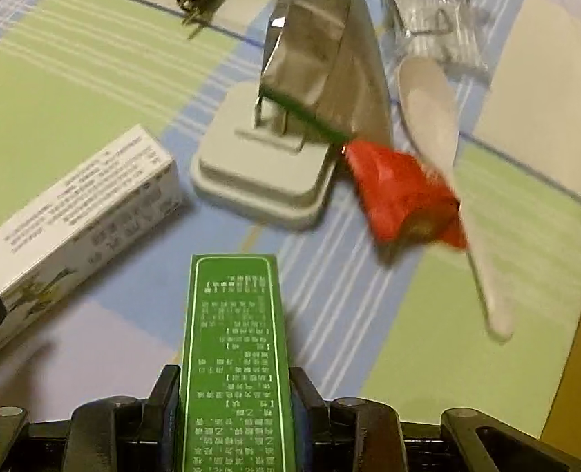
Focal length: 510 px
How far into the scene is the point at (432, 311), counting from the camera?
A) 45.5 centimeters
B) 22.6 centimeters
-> B)
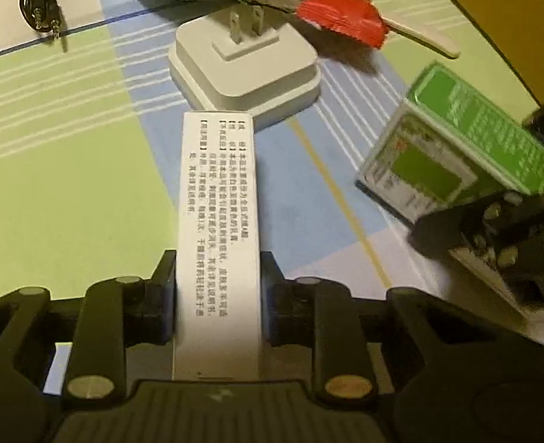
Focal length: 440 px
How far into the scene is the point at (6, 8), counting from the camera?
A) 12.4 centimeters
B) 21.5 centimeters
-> B)
